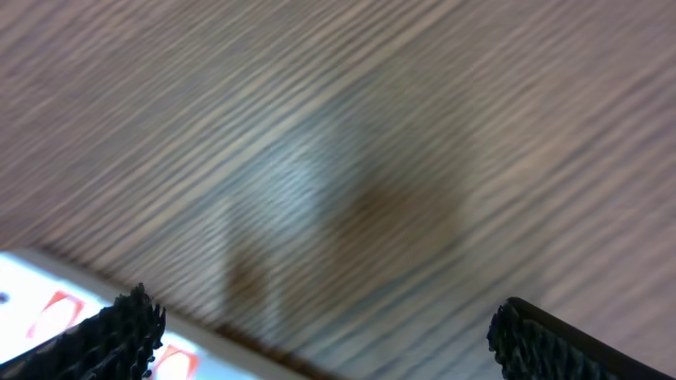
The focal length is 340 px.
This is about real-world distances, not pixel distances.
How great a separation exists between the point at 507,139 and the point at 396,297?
92 millimetres

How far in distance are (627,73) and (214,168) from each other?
0.204m

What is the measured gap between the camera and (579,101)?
0.535 feet

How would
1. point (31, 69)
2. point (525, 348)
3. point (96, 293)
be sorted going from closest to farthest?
point (525, 348), point (96, 293), point (31, 69)

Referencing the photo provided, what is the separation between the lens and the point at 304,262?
0.163 meters

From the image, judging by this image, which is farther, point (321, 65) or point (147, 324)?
point (321, 65)

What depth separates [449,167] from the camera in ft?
0.535

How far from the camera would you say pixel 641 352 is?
0.158m

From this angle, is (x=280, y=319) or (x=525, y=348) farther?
(x=280, y=319)

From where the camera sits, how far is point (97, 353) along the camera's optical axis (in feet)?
0.226

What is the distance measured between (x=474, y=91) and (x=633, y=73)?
0.250 ft

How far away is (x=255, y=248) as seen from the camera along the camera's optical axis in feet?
0.539

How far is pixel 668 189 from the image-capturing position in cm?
16.0

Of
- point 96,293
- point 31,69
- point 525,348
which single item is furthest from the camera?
point 31,69

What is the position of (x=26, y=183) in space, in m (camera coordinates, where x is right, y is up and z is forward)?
(-0.154, 0.003, 0.170)

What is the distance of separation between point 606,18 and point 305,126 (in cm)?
15.4

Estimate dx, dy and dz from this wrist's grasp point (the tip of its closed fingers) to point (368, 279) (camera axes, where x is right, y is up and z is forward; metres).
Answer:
(0.016, -0.008, 0.067)

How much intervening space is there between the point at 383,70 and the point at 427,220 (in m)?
0.075

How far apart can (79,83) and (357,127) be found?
0.464 ft

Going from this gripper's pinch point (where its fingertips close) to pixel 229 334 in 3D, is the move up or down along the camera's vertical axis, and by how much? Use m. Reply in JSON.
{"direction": "down", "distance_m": 0.035}

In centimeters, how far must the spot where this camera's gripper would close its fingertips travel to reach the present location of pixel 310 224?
7.2

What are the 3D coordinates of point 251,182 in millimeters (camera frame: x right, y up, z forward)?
(-40, 3, 166)

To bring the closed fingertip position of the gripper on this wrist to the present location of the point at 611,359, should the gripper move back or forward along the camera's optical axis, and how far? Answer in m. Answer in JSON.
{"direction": "back", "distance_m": 0.033}

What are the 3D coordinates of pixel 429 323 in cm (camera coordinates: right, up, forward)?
(4.4, -6.3, 16.0)

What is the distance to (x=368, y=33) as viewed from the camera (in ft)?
0.548

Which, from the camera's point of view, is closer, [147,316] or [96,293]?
[147,316]

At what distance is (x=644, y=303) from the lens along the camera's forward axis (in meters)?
0.159
